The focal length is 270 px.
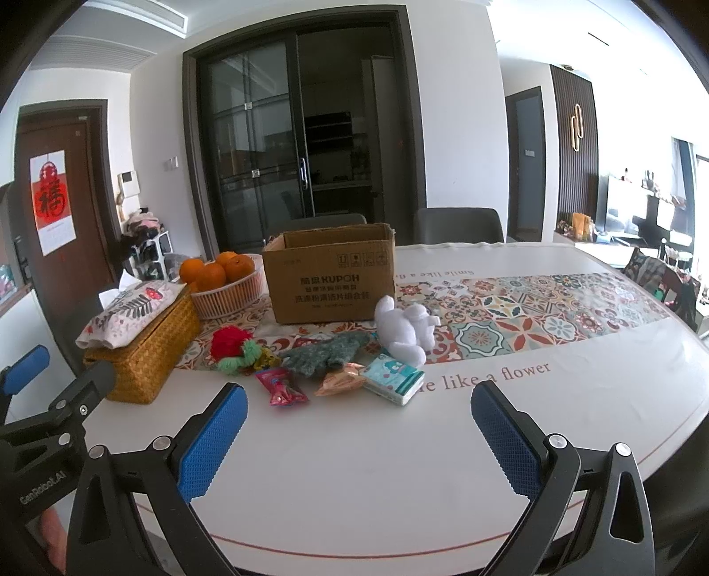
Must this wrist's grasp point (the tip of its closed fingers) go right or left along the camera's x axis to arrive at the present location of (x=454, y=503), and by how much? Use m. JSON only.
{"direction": "right", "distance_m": 0.094}

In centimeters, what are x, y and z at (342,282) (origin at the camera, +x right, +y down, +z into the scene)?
(-2.7, -3.9, 47.0)

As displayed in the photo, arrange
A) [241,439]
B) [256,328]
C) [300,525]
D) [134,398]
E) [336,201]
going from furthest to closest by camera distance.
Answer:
[336,201] > [256,328] > [134,398] > [241,439] > [300,525]

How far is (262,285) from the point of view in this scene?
647mm

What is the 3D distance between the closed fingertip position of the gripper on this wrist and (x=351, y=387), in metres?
0.210

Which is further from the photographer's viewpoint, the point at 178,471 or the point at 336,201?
the point at 336,201

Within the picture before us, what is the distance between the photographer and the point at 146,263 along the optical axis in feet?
5.107

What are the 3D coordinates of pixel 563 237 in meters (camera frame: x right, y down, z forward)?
(2.092, -0.690, 2.155)

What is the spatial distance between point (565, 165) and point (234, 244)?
326.4cm

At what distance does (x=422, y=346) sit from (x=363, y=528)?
277 millimetres

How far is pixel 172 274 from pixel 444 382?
196.9 centimetres

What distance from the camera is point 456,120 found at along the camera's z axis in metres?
1.321

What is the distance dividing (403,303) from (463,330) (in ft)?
0.477

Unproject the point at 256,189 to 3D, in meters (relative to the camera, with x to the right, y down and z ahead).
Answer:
(-0.699, -0.792, 1.657)

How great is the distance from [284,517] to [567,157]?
3363mm

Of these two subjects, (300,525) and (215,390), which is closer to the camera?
(300,525)

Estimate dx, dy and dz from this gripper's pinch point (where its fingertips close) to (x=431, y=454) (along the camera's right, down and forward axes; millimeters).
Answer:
(79, 129, 133)

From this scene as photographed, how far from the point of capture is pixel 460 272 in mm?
675

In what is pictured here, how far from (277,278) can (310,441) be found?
288 mm

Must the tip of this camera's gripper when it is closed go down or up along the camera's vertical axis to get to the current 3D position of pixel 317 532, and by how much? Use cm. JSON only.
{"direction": "down", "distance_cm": 18.1}

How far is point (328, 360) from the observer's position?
35.9cm

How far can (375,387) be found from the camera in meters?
0.341

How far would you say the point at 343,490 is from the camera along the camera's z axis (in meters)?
0.234

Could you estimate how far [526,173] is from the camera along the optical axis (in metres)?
2.671

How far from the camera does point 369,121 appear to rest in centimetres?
155.2

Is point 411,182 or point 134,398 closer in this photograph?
point 134,398

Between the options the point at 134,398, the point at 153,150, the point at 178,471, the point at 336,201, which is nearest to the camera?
the point at 178,471
